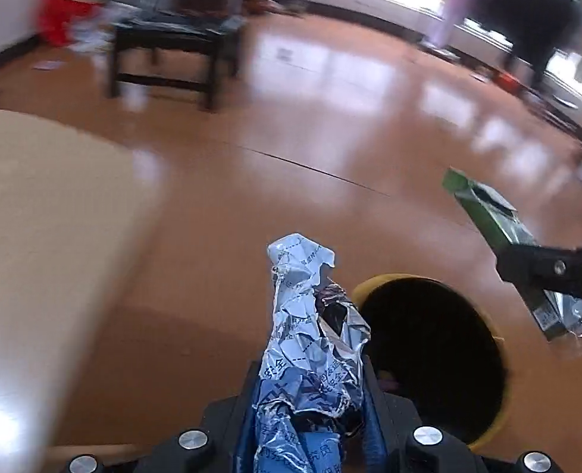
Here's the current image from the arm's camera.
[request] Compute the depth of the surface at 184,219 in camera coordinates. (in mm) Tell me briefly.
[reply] Looking through the camera, the surface at 184,219 is about 798 mm away.
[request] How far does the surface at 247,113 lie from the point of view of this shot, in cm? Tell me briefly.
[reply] From the viewpoint of this photo, the surface at 247,113 is 118 cm away.
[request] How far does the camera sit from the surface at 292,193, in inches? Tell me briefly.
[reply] From the viewpoint of this photo, the surface at 292,193 is 37 in away.
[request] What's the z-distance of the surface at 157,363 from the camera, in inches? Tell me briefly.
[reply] The estimated depth of the surface at 157,363 from the camera is 22 in.
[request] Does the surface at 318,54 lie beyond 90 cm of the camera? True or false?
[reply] true
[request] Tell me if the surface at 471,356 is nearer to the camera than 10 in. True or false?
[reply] false
